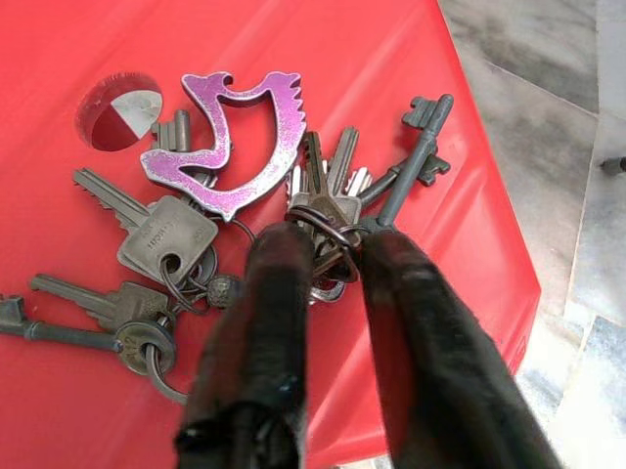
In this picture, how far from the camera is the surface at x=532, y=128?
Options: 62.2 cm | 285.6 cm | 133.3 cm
62.2 cm
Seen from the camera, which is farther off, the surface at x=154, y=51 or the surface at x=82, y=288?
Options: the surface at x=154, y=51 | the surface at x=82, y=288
the surface at x=154, y=51
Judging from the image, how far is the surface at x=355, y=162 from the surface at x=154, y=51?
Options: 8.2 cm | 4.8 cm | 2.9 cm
8.2 cm
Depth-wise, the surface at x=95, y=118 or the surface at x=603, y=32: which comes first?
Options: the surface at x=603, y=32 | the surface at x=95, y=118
the surface at x=95, y=118
